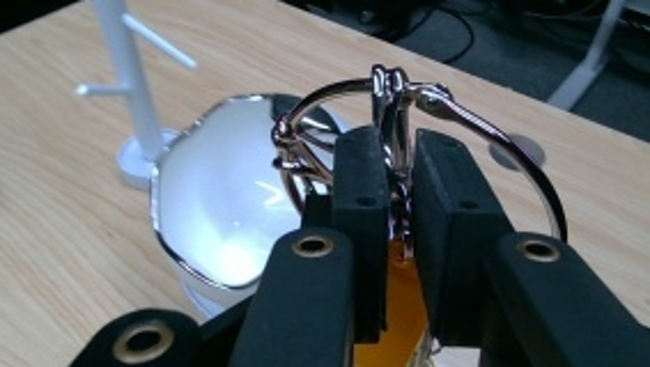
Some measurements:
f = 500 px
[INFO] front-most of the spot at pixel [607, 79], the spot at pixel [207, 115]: the spot at pixel [207, 115]
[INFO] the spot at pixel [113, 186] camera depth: 0.413 meters
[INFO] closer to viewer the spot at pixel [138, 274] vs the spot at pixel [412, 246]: the spot at pixel [412, 246]
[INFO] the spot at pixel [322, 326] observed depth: 0.058 meters
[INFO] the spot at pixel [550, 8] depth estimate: 1.845 meters
